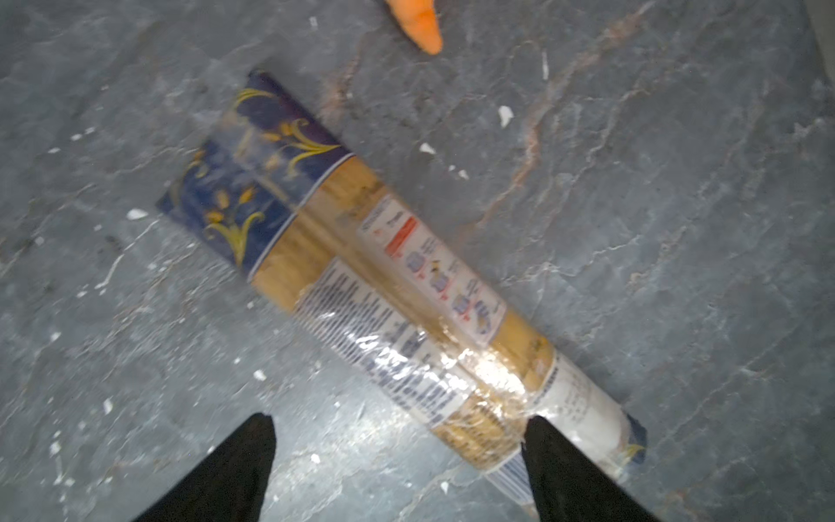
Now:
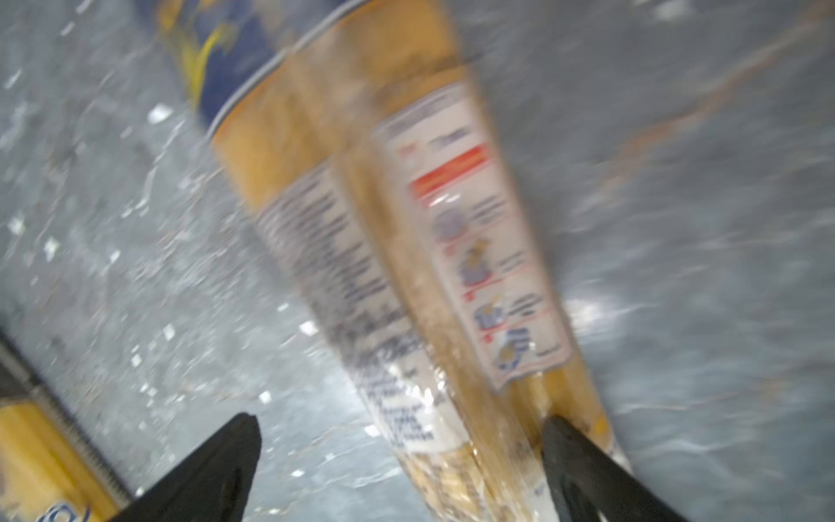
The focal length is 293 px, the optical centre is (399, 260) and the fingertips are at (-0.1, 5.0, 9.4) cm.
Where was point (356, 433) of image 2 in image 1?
[301, 465]
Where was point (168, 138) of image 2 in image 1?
[141, 232]
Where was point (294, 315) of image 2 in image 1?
[249, 365]
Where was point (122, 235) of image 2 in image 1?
[71, 314]
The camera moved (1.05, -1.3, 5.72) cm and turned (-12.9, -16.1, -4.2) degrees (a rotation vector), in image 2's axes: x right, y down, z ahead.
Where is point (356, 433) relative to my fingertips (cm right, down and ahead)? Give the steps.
In image 1: (301, 465)
Lens distortion: small
With the camera's turn undone = (301, 465) rotated by (12.9, 16.1, 4.2) degrees = (383, 368)
Disparity in y = 368 − 433 = -65 px
Pixels from centre = 368 − 260 = 108 px
Depth = (focal length × move down − pixels from centre × move ahead) / disparity = (293 × (-1.3) − 108 × 5.72) / (-65) = (-380.9 − 617.76) / (-65) = -998.66 / (-65) = 15.4 cm
Right of the camera ≈ -2.3 cm
Down from the camera ≈ 8.5 cm
Offset = (right, down, depth) − fingertips = (-2.3, 8.5, 15.4) − (-0.1, 5.0, 9.4) = (-2.2, 3.5, 6.0) cm
Between the fingers? no
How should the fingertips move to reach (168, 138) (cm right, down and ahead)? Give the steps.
In image 1: (141, 232)
Lens distortion: small
With the camera's turn undone = (141, 232) rotated by (12.9, 16.1, 4.2) degrees = (257, 160)
Disparity in x = 257 − 168 = 89 px
Pixels from centre = 257 − 399 = -142 px
Depth = (focal length × move right − pixels from centre × move ahead) / disparity = (293 × 1.05 − (-142) × 5.72) / 89 = (307.65 − (-812.24)) / 89 = 1119.89 / 89 = 12.6 cm
Right of the camera ≈ -9.9 cm
Down from the camera ≈ -4.9 cm
Offset = (right, down, depth) − fingertips = (-9.9, -4.9, 12.6) − (-0.1, 5.0, 9.4) = (-9.8, -9.9, 3.2) cm
Between the fingers? no
